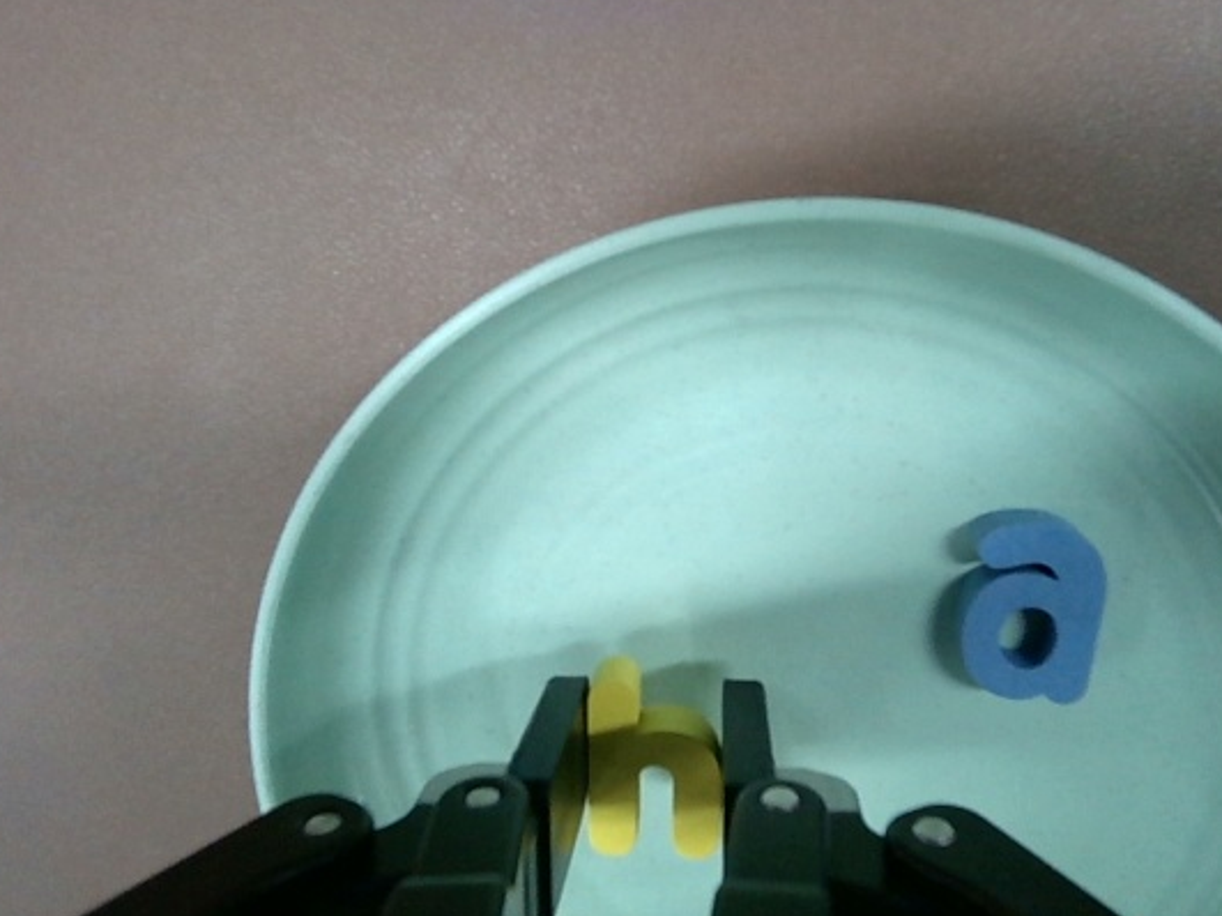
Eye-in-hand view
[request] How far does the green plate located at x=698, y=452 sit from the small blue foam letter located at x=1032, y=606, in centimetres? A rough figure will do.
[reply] 6 cm.
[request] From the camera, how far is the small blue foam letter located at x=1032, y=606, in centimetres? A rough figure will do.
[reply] 16 cm.
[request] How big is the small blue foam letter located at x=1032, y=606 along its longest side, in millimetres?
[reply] 34 mm.
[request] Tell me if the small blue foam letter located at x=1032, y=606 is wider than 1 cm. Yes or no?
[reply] Yes.
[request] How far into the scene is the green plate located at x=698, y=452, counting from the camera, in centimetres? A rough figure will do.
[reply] 16 cm.
